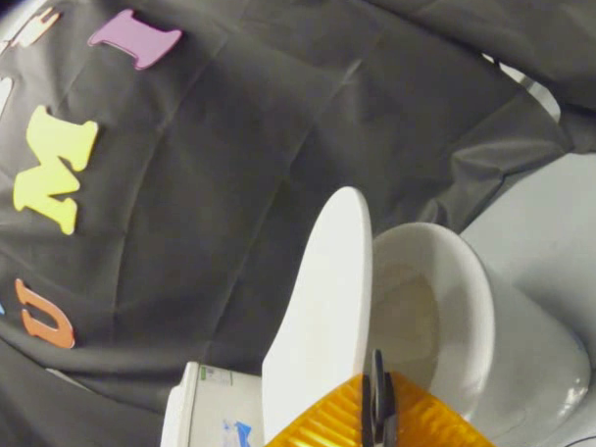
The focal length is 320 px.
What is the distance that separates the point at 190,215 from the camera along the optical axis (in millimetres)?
949

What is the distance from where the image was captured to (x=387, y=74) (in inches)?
31.24

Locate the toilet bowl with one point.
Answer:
(466, 334)

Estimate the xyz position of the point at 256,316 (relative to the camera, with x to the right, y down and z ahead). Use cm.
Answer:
(-16.7, 38.3, 112.1)

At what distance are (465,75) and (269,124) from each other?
0.592 meters

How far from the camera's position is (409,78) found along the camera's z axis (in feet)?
2.561

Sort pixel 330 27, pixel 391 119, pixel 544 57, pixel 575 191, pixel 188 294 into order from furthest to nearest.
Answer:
pixel 188 294
pixel 391 119
pixel 330 27
pixel 575 191
pixel 544 57

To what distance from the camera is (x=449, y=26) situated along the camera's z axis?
0.550 meters

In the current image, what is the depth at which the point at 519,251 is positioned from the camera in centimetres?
62.9

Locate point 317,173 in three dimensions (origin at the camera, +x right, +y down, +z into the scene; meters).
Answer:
(0.055, -0.175, 0.969)

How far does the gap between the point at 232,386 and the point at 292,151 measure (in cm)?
73.4

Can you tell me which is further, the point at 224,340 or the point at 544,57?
the point at 224,340

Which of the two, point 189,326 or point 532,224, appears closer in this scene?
point 532,224

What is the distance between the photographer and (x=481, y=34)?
494 millimetres

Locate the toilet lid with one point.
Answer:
(320,316)

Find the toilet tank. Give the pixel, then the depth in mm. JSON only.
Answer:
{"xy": [212, 433], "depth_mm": 406}

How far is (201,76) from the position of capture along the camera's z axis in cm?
80.6

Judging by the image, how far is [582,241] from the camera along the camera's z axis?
1.517ft

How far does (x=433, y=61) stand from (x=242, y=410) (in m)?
1.062

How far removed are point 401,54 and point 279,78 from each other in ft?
1.156
